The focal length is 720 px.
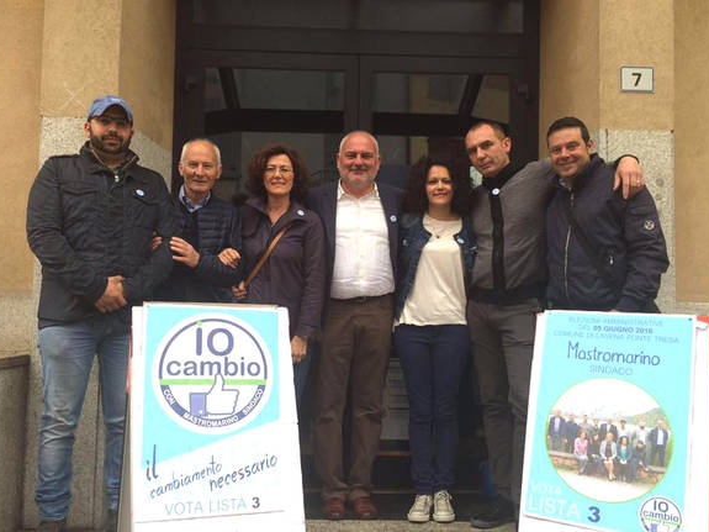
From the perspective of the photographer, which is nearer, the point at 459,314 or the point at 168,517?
the point at 168,517

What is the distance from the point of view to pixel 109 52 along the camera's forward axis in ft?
12.9

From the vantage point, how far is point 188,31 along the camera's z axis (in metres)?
4.76

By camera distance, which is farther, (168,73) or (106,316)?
(168,73)

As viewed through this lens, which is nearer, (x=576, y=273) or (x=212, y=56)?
(x=576, y=273)

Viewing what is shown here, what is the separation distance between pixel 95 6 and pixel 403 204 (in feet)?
6.54

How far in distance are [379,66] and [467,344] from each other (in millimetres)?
2076

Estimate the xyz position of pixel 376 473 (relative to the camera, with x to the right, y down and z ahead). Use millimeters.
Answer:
(138, 1284, 4475)

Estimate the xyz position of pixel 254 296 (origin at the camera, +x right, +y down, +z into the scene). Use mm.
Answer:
(-496, 153, 3595)

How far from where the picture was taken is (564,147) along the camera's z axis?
3261 millimetres

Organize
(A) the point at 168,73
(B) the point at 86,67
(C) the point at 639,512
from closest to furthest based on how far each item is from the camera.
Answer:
(C) the point at 639,512 < (B) the point at 86,67 < (A) the point at 168,73

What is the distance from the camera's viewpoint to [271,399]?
284 cm

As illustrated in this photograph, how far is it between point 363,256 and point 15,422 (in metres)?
2.01

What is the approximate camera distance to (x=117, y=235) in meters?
3.30

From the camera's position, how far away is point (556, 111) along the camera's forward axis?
178 inches

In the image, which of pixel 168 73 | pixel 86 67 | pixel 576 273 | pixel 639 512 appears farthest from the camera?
pixel 168 73

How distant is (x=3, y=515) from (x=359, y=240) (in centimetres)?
230

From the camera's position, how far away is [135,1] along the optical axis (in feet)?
13.6

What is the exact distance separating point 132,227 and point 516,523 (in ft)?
7.69

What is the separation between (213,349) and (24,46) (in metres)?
2.59

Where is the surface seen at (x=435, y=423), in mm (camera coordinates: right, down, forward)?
(416, 807, 3690)

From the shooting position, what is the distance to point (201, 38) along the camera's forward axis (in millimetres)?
4756

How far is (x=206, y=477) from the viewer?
2.69m
